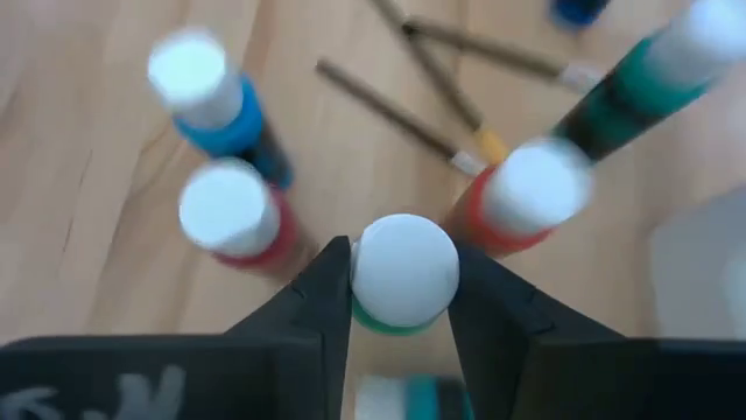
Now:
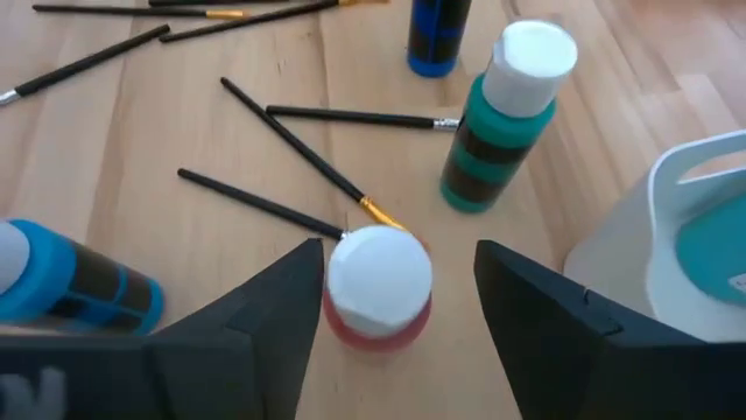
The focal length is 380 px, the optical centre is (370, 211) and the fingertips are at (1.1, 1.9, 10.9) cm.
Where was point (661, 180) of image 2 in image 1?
out of view
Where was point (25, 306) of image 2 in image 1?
[230, 142]
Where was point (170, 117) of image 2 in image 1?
[315, 10]
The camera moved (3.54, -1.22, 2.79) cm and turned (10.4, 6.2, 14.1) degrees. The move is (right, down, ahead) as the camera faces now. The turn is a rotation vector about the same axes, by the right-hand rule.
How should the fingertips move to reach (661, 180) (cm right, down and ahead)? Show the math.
In image 1: out of view, so can't triangulate
Estimated depth ~ 14.4 cm
Right of the camera ~ 11.2 cm
Down from the camera ~ -1.2 cm
Offset = (right, down, depth) - fingertips = (11.2, -1.2, 14.4) - (1.1, 1.9, 10.9) = (10.1, -3.1, 3.5) cm
Is that point where the fingertips would close? no
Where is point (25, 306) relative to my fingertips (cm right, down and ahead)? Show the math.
In image 1: (230, 142)
Lens distortion: small
With the camera's turn undone = (230, 142) rotated by (-10.4, -6.2, -14.1) degrees = (178, 252)
Parallax in x = 178 - 25 = 153 px
Pixels from centre = 178 - 370 = -192 px
Depth = (focal length * move right - pixels from centre * move ahead) / parallax = (380 * 3.54 - (-192) * 2.79) / 153 = (1345.2 - (-535.68)) / 153 = 1880.88 / 153 = 12.3 cm
Right of the camera = (x - centre x) * depth / focal length = (25 - 370) * 12.3 / 380 = -11.2 cm
Down from the camera = (y - centre y) * depth / focal length = (306 - 211) * 12.3 / 380 = 3.1 cm
Offset = (right, down, depth) - fingertips = (-11.2, 3.1, 12.3) - (1.1, 1.9, 10.9) = (-12.3, 1.2, 1.4) cm
Is that point where the fingertips would close? no
